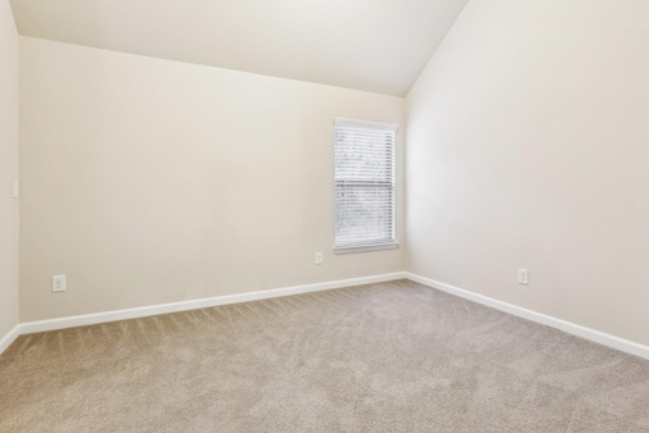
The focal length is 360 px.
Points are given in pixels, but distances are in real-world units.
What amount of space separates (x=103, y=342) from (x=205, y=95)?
2217 mm

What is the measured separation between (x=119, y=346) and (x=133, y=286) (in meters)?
0.69

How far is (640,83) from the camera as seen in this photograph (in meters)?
2.30

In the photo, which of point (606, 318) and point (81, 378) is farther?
point (606, 318)

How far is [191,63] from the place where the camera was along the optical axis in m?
3.23

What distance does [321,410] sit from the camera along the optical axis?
1.76m

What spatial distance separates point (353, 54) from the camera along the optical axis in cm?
368

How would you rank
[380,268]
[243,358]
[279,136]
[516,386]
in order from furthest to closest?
[380,268] > [279,136] > [243,358] > [516,386]

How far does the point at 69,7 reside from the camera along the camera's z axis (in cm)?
261

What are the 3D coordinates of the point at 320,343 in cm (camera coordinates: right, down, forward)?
(-3, 90, 256)

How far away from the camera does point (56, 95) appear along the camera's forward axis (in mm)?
2784

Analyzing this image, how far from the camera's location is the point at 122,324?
117 inches

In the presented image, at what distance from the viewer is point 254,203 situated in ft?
11.8

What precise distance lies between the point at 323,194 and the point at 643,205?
2663 millimetres

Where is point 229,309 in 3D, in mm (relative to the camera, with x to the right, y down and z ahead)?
(-887, 861, 3358)

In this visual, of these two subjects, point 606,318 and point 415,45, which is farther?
point 415,45

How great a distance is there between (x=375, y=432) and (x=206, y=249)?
7.67 ft

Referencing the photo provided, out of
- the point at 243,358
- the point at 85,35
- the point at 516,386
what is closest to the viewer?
the point at 516,386

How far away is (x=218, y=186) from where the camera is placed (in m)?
3.41

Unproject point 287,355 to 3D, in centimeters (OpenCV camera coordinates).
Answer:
(-25, 91, 239)

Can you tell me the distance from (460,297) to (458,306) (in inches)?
12.1

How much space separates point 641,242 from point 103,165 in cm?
402

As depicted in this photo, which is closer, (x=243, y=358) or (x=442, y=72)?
(x=243, y=358)
